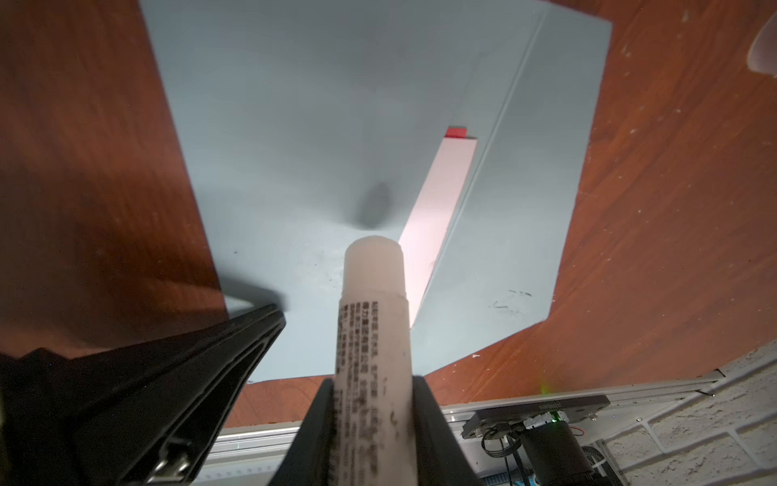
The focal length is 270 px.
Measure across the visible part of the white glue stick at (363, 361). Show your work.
Physical size ~ 2.4 cm
Edges: (336, 361), (410, 361)
Apparent size = 410 - 336 = 74 px
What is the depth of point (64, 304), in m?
0.131
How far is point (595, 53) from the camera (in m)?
0.094
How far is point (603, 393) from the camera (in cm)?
36.4
